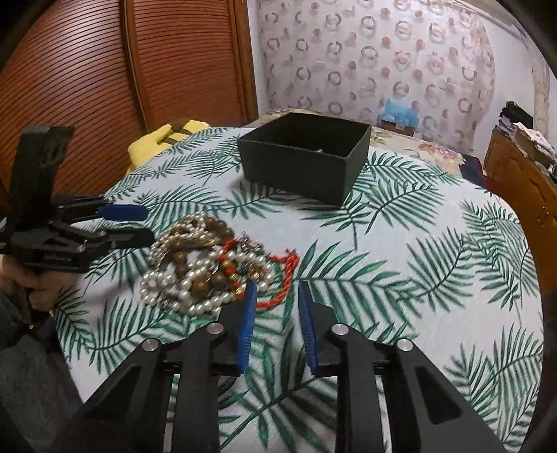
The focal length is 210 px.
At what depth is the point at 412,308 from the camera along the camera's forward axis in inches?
5.15

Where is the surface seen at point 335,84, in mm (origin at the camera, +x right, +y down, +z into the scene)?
(554, -1444, 1630)

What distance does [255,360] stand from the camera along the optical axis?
12.1cm

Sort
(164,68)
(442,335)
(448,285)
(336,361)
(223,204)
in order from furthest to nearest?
(164,68), (223,204), (448,285), (442,335), (336,361)

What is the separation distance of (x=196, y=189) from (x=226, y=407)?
0.818 ft

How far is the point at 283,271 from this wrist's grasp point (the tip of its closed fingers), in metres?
0.039

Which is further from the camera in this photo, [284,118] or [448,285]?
[284,118]

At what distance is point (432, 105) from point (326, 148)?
1943 mm

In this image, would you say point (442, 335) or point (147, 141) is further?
point (147, 141)

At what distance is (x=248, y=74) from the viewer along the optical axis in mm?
1224

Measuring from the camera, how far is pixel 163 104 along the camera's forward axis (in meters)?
0.757

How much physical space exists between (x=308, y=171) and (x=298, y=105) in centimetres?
220.0

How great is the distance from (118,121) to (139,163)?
37.4 centimetres

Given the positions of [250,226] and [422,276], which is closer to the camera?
[422,276]

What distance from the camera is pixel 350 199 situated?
0.733 feet

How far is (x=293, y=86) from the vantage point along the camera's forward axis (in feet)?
6.004

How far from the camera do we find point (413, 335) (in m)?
0.117

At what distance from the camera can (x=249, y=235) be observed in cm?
19.9

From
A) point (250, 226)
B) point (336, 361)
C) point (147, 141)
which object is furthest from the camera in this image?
point (147, 141)

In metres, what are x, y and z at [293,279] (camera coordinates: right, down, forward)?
(0.012, 0.034, 0.162)

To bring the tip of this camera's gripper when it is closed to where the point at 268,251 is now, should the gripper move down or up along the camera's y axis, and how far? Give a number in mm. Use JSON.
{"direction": "up", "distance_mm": 23}

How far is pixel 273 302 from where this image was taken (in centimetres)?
14.6

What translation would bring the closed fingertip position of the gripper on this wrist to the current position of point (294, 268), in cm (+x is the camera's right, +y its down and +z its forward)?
(1.2, -1.0, 3.9)

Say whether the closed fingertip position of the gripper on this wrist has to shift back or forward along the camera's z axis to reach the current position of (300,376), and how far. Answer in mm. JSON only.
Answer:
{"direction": "back", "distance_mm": 18}

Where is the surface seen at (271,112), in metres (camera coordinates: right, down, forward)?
(-0.047, -0.878, 1.360)

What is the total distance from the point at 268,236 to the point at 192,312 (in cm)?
9.4

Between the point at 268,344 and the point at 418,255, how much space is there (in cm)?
14.8
